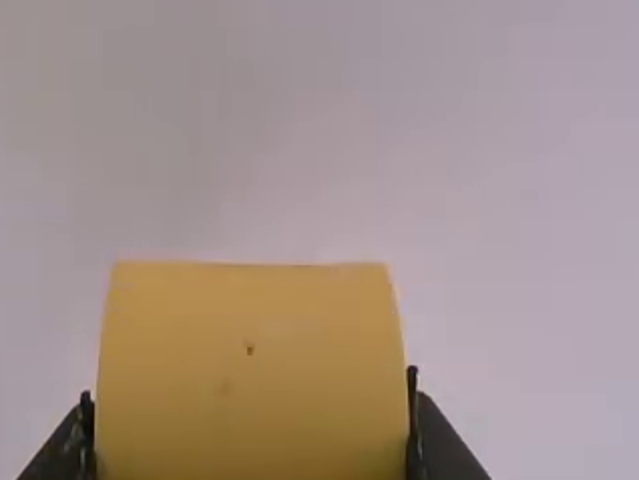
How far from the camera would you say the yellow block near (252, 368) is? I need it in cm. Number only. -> 8.1
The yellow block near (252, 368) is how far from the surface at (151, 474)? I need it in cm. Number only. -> 1.4
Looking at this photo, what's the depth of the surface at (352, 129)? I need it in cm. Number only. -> 22.0
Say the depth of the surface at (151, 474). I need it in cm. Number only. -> 7.7
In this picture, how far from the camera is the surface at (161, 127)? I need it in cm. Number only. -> 20.9
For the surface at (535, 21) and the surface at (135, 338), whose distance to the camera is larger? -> surface at (535, 21)
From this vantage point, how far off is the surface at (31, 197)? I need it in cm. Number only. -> 20.6
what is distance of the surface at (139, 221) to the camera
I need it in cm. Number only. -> 21.3
